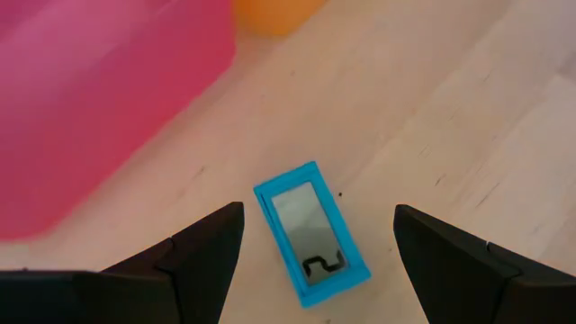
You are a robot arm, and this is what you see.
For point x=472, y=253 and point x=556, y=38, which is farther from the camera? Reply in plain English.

Point x=556, y=38 is further.

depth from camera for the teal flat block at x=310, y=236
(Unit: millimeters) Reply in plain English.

Close to 147 mm.

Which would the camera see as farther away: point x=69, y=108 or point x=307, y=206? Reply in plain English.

Probably point x=307, y=206.

